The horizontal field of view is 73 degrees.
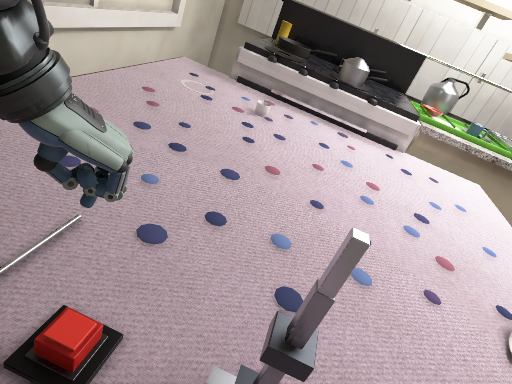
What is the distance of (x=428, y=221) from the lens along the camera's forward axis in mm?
1221

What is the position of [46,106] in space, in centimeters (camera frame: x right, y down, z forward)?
(-14.9, -6.1, 24.5)

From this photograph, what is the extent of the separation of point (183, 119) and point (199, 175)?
0.371m

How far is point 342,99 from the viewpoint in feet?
5.999

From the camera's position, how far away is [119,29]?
1.823m

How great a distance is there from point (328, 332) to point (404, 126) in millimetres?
1465

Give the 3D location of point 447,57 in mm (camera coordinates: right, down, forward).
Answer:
(1520, -1068, 2725)

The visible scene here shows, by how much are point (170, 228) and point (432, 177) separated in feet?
4.727

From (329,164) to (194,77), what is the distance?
836mm

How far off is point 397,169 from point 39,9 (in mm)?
1607

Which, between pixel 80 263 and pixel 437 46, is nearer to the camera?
pixel 80 263

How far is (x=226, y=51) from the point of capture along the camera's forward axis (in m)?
3.196

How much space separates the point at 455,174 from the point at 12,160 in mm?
2167

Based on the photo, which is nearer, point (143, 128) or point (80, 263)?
point (80, 263)

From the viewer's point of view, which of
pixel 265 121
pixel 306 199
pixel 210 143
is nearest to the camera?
pixel 306 199

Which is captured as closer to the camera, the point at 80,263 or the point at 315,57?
the point at 80,263

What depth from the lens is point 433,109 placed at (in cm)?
231.8

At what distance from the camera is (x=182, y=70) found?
5.730ft

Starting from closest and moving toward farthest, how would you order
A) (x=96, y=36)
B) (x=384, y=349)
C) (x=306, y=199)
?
(x=384, y=349)
(x=306, y=199)
(x=96, y=36)

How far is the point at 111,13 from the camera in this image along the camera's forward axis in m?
1.635

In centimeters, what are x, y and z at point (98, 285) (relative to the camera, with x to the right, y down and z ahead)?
(-25.5, 15.2, 55.6)

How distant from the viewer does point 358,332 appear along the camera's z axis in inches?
26.27

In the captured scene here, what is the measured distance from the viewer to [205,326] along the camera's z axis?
1.843ft
